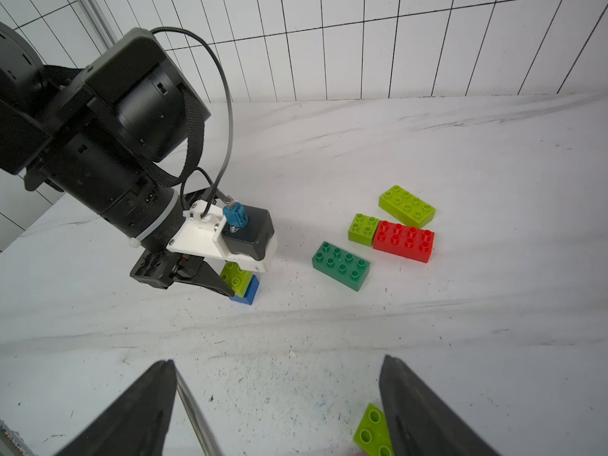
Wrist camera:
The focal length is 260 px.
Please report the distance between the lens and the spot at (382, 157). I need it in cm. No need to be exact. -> 46 cm.
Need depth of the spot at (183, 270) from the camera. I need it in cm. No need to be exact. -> 23 cm.
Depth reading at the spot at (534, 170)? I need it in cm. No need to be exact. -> 39 cm.
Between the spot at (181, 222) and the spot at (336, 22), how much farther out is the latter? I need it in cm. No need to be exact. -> 26 cm.
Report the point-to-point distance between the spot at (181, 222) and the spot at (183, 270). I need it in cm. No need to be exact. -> 4 cm.
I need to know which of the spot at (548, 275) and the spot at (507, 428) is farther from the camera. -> The spot at (548, 275).
